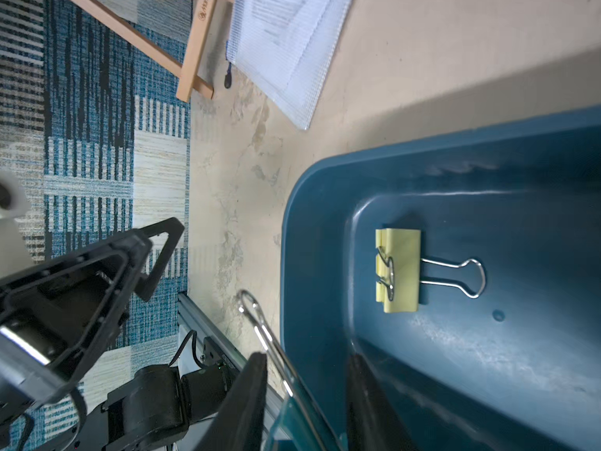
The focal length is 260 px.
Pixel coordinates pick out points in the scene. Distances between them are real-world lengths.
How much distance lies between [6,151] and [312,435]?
2.295 ft

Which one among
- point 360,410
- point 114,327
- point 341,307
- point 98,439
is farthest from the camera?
point 98,439

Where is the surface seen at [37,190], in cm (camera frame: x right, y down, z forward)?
(-50.6, -6.3, 51.9)

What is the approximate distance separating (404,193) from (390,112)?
2.40 inches

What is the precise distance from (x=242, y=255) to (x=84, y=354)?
25.9 cm

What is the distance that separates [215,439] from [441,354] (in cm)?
16.0

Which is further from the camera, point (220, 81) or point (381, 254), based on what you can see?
point (220, 81)

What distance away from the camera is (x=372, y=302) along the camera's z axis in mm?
212

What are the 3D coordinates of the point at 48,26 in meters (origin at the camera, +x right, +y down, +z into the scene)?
(-0.476, -0.350, 0.504)

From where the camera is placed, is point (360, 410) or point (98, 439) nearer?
point (360, 410)

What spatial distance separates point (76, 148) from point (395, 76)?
2.084 ft

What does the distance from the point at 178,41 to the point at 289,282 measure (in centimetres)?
68.7

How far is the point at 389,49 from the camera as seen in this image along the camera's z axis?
0.654ft

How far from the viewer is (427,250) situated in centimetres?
17.7

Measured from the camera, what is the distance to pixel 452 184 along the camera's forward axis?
0.161m

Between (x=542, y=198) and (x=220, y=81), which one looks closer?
(x=542, y=198)

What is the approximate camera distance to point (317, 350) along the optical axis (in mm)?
210

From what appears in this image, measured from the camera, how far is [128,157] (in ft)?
1.968

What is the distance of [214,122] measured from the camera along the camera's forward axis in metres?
0.488

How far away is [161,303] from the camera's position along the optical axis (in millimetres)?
672

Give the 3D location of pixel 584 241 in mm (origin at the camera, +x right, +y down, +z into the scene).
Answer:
(132, 7, 119)

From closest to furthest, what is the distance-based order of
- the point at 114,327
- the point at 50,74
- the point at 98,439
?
the point at 114,327 → the point at 98,439 → the point at 50,74

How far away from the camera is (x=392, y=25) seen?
197 millimetres
